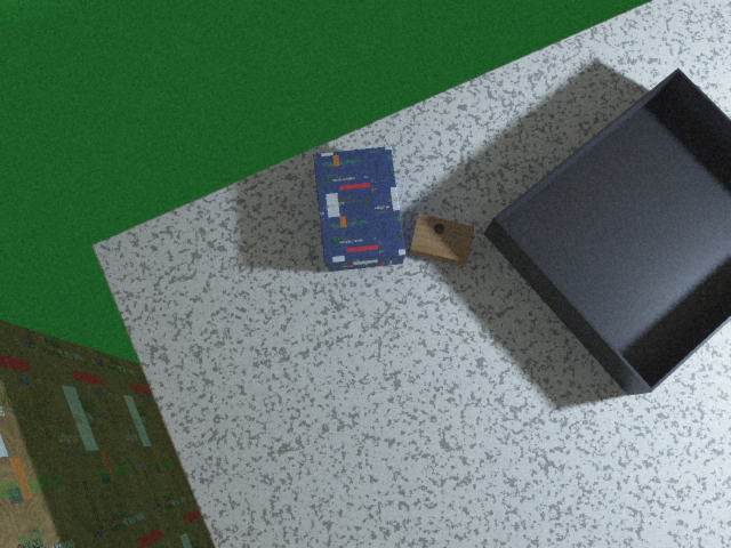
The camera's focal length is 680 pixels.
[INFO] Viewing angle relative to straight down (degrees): 13 degrees
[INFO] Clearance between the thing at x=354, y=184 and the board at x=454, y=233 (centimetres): 0.8 centimeters
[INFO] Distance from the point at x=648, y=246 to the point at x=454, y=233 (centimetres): 21.6 centimeters
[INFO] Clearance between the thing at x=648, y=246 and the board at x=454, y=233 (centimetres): 1.3 centimeters
